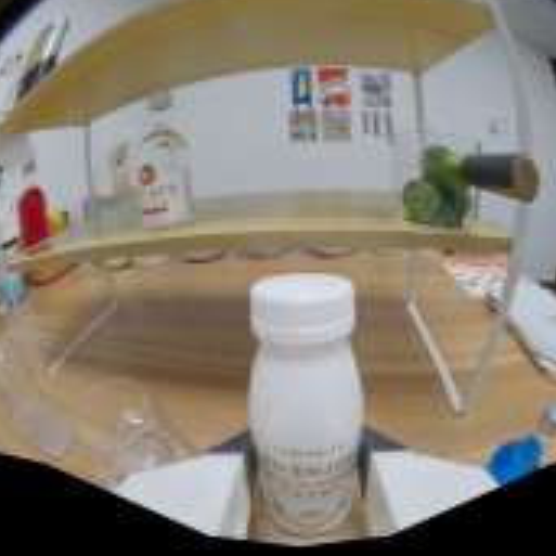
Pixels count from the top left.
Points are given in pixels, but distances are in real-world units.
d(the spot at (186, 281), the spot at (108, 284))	15.1 cm
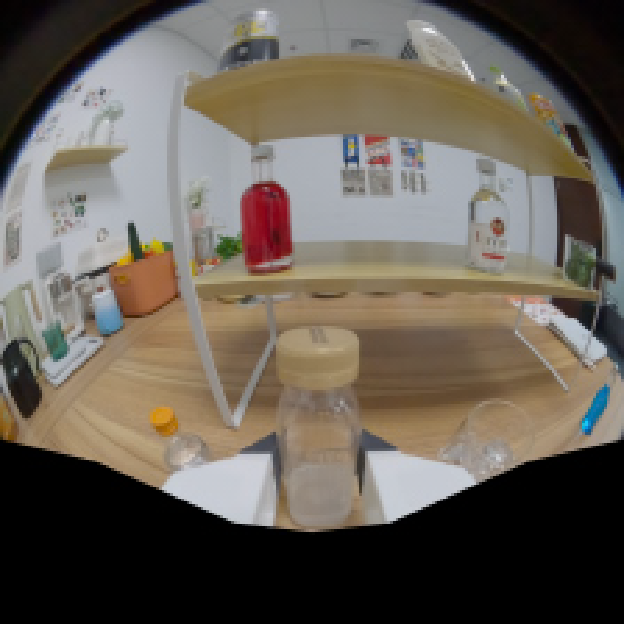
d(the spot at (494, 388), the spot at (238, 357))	37.7 cm
